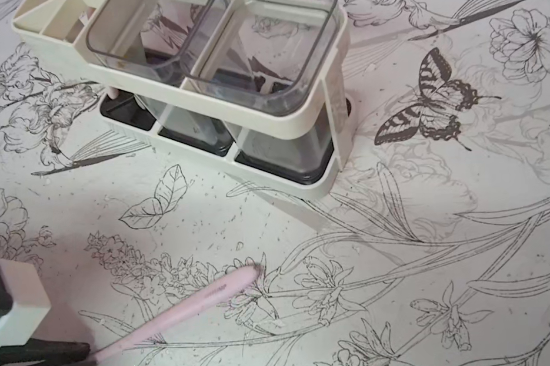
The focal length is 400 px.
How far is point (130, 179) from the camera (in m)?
0.349
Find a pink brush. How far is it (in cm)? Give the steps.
Location: (238, 279)
Edge pixels: (96, 360), (259, 269)
Size in pixels = sqrt((259 - 96)^2 + (360 - 269)^2) = 187 px
Physical size: about 13.9 cm
Distance from the camera = focal length * physical size / size in pixels = 400 * 13.9 / 187 = 29.7 cm
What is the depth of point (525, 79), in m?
0.290
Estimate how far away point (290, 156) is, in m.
0.277
